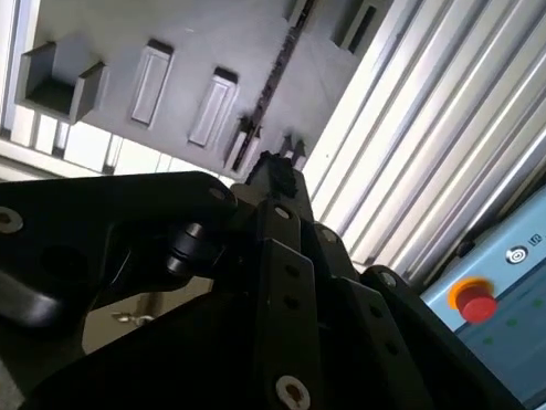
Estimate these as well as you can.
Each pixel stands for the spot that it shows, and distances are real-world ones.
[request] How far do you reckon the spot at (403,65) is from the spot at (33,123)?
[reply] 27.3 centimetres
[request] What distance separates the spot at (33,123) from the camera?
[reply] 31.9 centimetres
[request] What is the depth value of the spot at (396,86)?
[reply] 31.7 centimetres
